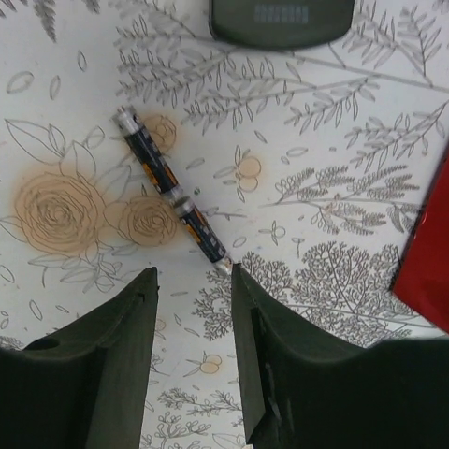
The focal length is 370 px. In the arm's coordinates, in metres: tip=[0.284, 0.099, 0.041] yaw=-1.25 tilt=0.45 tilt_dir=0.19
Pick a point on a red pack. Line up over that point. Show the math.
Red pack: at (447, 275)
Spot straight below the gripper: (190, 241)
Offset right in the picture: about 0.120 m
Offset up in the picture: about -0.011 m
Picture right, in the arm's axes = (cos(yaw), sin(yaw)) = (cos(-1.25), sin(-1.25)) = (0.315, -0.949)
Picture up, in the arm's axes = (-sin(yaw), cos(yaw)) = (0.949, 0.315)
Move = offset right * picture right + offset up * picture up = 0.120 * (0.315, -0.949) + (-0.011) * (0.949, 0.315) = (0.027, -0.117) m
New position = tip + move = (0.284, 0.099) + (0.027, -0.117) = (0.311, -0.018) m
Length of the move = sqrt(0.027^2 + (-0.117)^2) = 0.120 m
Already lined up (within 0.02 m)? 0.120 >= 0.02, so no
